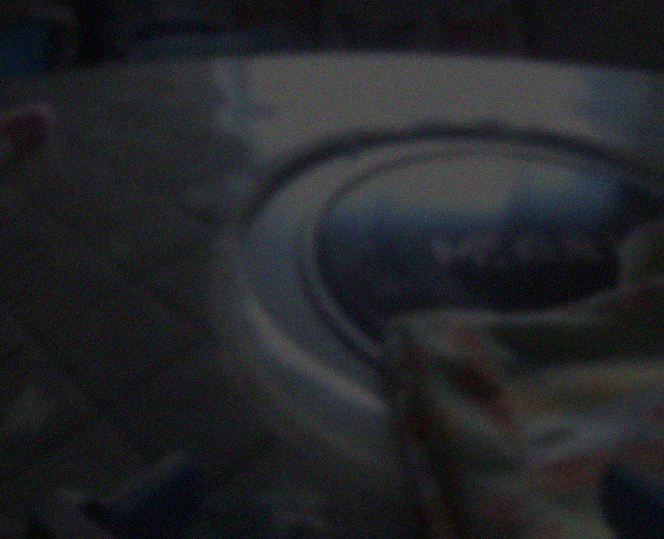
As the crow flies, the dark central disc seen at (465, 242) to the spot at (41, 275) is 0.212 m.
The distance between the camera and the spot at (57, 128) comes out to 0.438 m.
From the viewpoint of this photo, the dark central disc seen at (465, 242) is 0.308 m away.
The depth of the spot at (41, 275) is 0.280 m.
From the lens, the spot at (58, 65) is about 1.498 m away.
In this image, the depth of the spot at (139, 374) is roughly 0.226 m.
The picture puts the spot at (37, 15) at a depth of 1.457 m.
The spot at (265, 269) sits 0.288 m from the camera.
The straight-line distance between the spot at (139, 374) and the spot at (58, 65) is 1.556 m.
